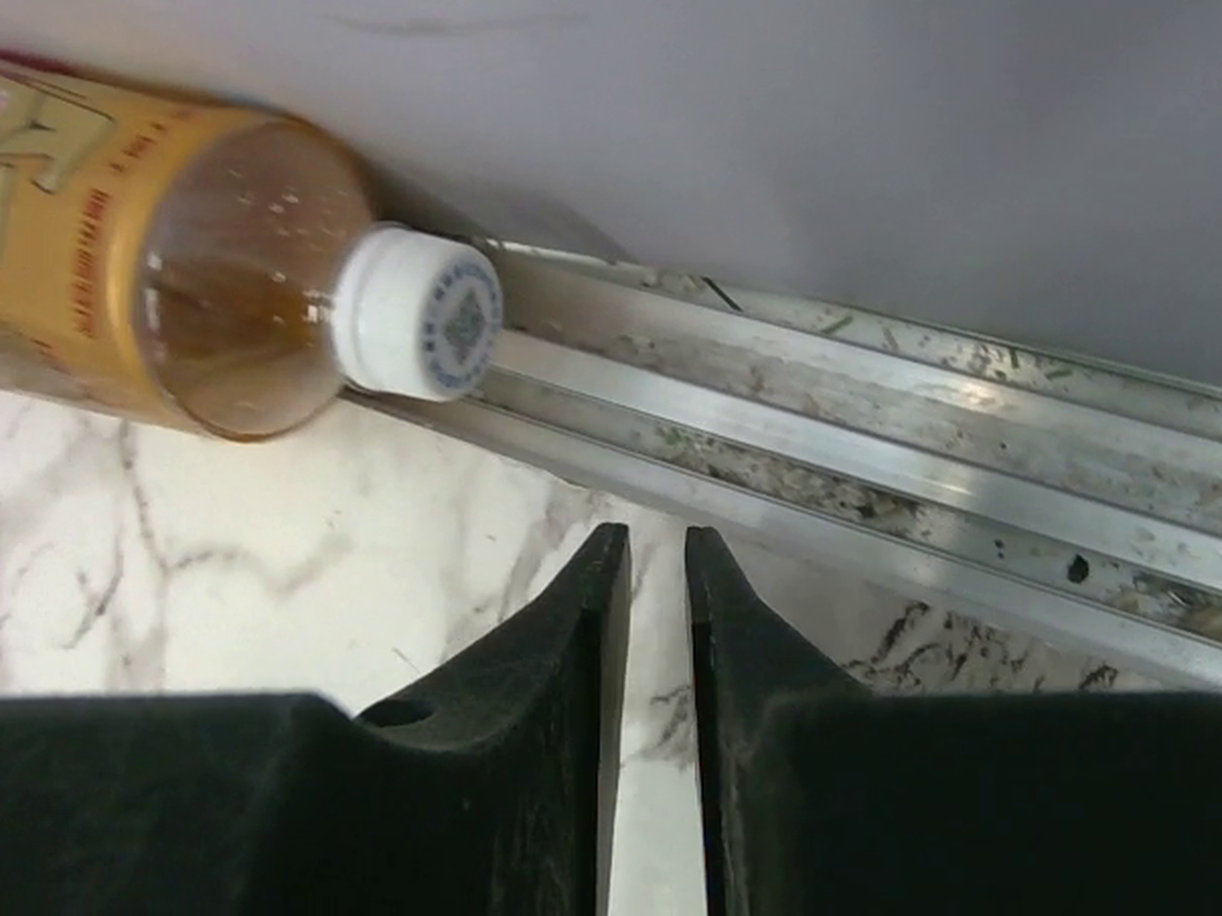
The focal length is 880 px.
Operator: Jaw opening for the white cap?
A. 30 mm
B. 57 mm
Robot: A
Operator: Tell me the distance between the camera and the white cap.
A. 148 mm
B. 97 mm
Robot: A
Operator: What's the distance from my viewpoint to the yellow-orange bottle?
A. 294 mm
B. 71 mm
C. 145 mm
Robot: C
